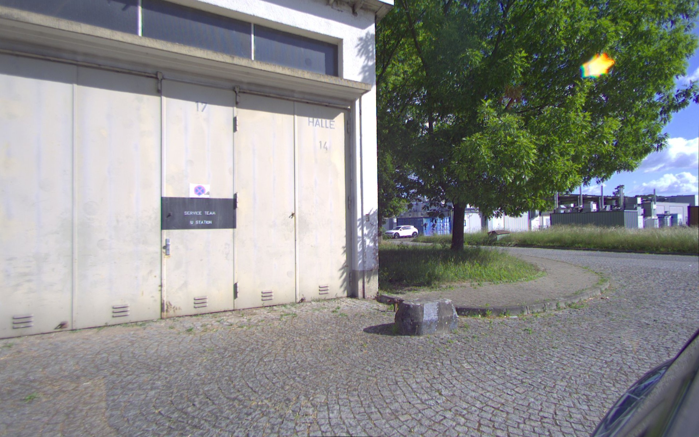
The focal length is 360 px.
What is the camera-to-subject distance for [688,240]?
1980cm

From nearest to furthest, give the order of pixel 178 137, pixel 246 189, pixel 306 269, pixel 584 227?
pixel 178 137 → pixel 246 189 → pixel 306 269 → pixel 584 227

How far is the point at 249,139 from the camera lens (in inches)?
241

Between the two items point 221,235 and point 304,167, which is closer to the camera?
point 221,235

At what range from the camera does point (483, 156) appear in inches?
270

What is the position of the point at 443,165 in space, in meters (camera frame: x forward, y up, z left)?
(8.41, 1.10, -2.31)

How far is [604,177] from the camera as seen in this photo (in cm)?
1064

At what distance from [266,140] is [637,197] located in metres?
95.9

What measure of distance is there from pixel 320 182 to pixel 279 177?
2.59 feet

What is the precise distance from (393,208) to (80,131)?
22.1 metres

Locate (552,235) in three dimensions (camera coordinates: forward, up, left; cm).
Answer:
(2699, -148, -1547)

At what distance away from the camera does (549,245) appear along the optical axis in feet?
84.5

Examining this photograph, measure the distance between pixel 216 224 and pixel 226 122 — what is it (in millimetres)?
1616

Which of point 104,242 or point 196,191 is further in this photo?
point 196,191

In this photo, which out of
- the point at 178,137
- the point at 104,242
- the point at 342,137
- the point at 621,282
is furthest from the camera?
the point at 621,282

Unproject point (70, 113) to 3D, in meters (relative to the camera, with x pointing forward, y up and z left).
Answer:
(4.96, 1.33, 3.77)

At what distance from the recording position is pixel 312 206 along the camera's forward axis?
6651 millimetres

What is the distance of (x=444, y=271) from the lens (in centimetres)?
848

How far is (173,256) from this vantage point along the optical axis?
18.1 ft

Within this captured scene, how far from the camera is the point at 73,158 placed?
495cm

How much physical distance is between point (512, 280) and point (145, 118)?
840cm

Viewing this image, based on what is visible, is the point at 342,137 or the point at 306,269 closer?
the point at 306,269

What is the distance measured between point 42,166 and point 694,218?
1356 inches
